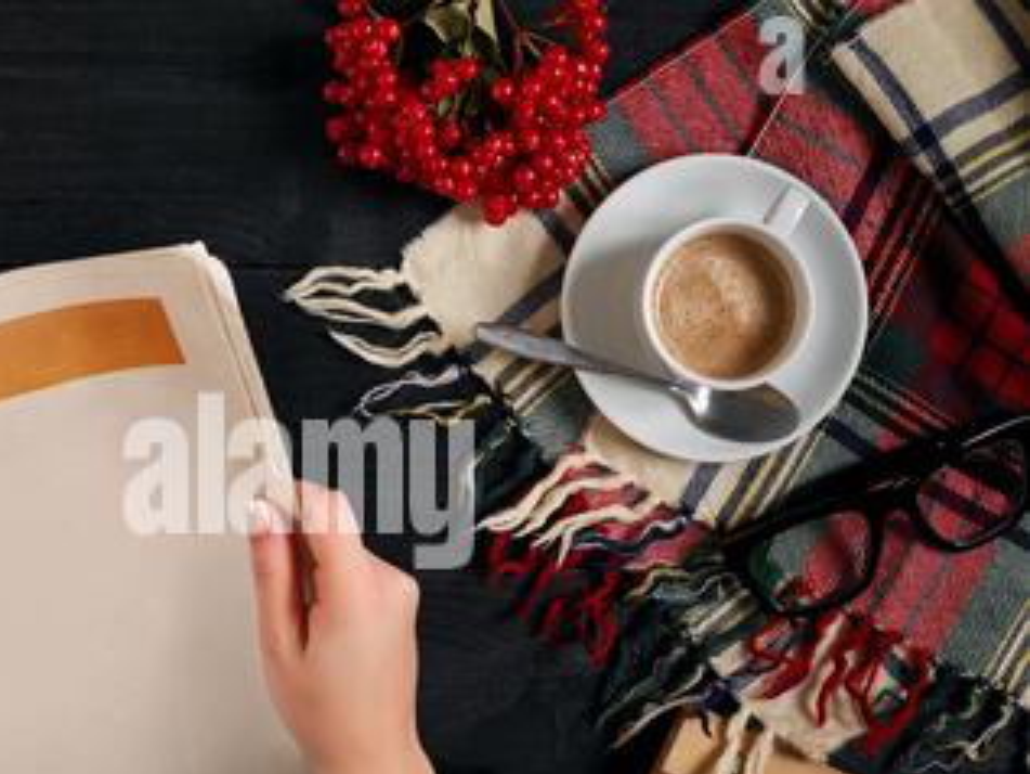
Prompt: how wide the white saucer at 622,278 is? Tell me briefly.
Response: Approximately 137 millimetres.

Prompt: Is the white coffee cup at 778,248's width bigger than 47 millimetres? True or false?
Response: true

